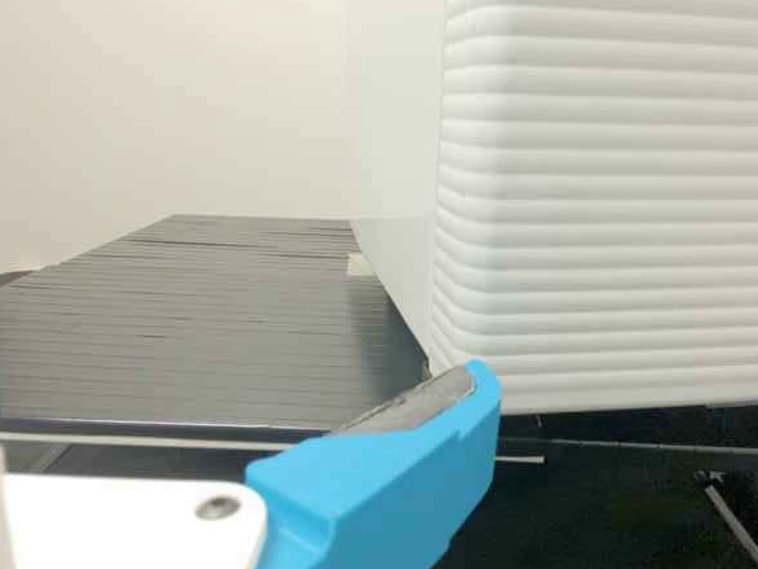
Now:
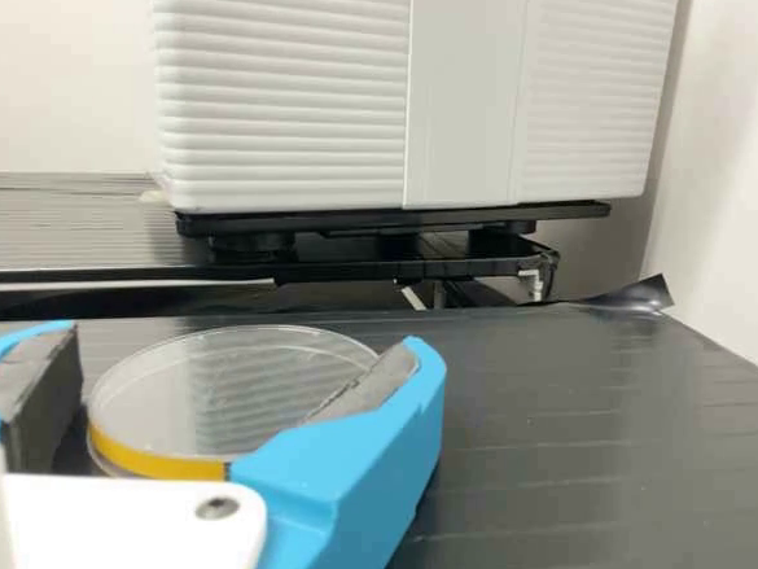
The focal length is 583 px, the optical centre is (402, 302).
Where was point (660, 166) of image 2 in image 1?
out of view
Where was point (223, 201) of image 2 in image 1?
[527, 385]
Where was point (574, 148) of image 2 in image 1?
out of view
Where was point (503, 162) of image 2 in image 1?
out of view
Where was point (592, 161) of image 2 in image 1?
out of view
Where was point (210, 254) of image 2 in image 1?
hidden
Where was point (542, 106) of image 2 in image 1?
out of view
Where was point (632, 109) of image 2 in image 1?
out of view
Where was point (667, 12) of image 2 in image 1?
out of view
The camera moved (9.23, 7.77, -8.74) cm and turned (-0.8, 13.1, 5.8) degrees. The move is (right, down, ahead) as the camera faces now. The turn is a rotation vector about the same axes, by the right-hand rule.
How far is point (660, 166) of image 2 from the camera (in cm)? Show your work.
Match in image 1: out of view, so can't triangulate
Estimated depth ≈ 40.4 cm
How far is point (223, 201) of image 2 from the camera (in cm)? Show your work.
Match in image 1: (527, 385)
Lens distortion: small
Without the rotation = (527, 385) rotated by (0.8, -13.1, -5.8) degrees = (399, 369)
Shift in x = 399 - 223 = 176 px
Pixels from centre = 399 - 402 = -3 px
Depth = (focal length · move right - pixels from centre · move ahead) / shift = (583 · 9.23 - (-3) · (-8.74)) / 176 = (5381.09 - 26.22) / 176 = 5354.87 / 176 = 30.4 cm
